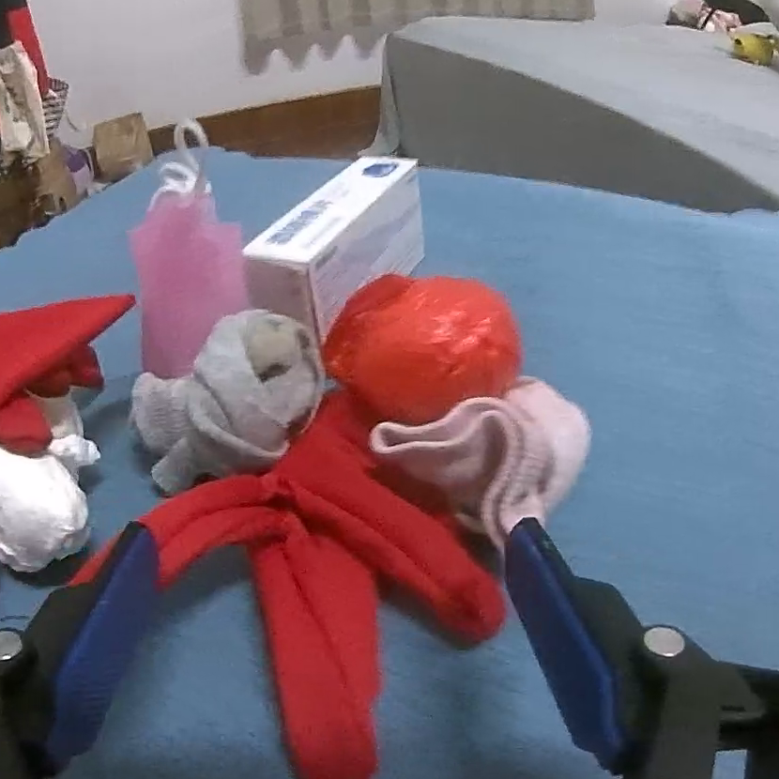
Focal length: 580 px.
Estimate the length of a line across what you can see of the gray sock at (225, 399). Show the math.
True size ~ 6.6 cm
Endpoints: (136, 432), (319, 366)
Size in pixels = sqrt((319 - 136)**2 + (432 - 366)**2) = 195 px
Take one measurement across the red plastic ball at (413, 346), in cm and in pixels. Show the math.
True size ~ 5.8 cm
Endpoints: (333, 378), (510, 309)
Size in pixels = sqrt((510 - 333)**2 + (378 - 309)**2) = 190 px
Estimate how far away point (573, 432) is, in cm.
16.1
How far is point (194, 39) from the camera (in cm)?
197.7
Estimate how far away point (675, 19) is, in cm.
215.8
